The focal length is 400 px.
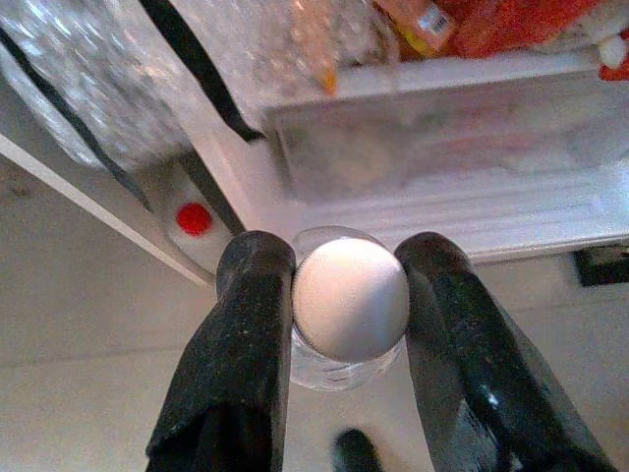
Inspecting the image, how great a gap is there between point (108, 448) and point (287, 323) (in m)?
0.76

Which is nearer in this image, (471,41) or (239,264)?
(239,264)

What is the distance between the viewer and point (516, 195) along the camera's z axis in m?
0.61

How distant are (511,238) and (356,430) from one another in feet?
1.30

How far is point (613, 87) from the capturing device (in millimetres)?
377

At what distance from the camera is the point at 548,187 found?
590 mm

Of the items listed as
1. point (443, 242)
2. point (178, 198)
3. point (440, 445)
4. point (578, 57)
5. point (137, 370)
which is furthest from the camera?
point (137, 370)

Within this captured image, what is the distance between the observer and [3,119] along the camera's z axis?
0.24 metres

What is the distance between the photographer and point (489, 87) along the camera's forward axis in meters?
0.38

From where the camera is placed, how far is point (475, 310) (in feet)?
0.22

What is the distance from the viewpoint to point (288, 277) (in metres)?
0.09

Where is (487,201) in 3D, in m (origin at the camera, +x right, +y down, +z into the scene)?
(0.261, -0.051, 0.618)

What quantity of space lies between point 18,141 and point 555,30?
1.409ft

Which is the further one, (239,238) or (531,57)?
(531,57)

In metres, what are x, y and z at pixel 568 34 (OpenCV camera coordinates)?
(0.218, -0.174, 0.349)

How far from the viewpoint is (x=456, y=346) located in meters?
0.06

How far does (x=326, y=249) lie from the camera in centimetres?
8.8

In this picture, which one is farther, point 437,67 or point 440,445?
point 437,67

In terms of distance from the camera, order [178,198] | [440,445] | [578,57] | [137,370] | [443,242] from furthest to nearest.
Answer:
1. [137,370]
2. [178,198]
3. [578,57]
4. [443,242]
5. [440,445]

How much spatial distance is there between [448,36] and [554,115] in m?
0.14

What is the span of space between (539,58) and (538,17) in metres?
0.04

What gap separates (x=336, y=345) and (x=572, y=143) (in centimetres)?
51.8

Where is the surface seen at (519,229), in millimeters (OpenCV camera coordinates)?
(320, -7, 638)
